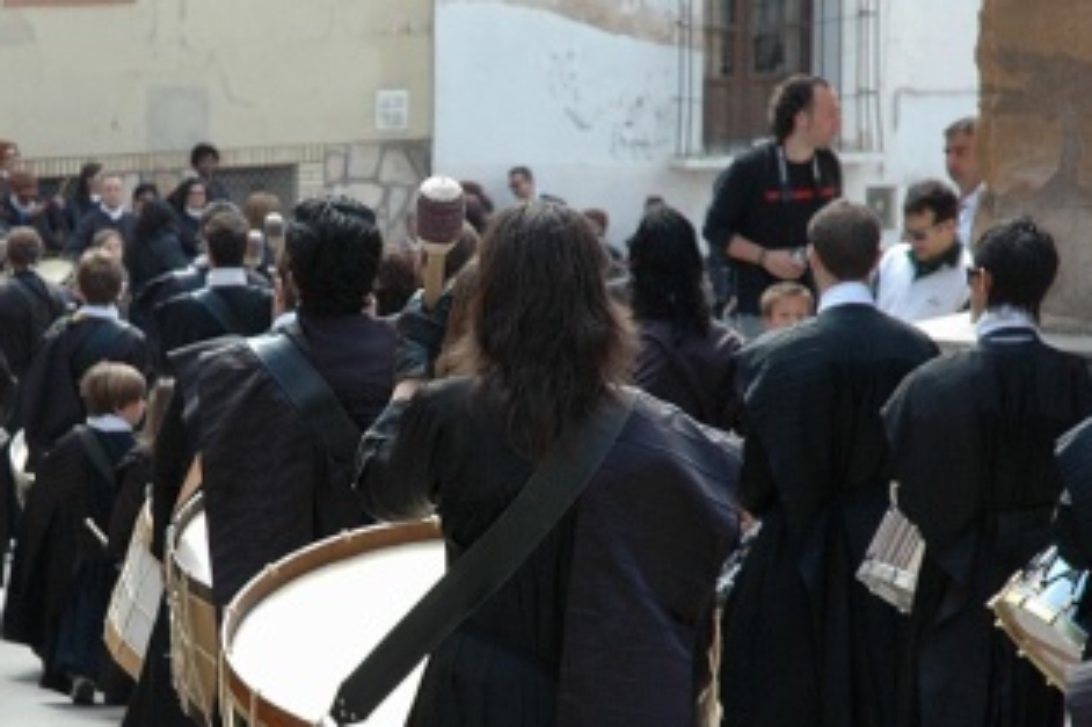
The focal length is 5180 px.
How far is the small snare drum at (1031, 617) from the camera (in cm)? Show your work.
Endpoints: (1004, 584), (1083, 659)
True span: about 22.4 cm
Span in the image = sqrt((1083 - 1004)^2 + (659 - 584)^2) = 109 px
Distance from the camera = focal length * true span / span in the image = 5180 * 22.4 / 109 = 1064.5 cm
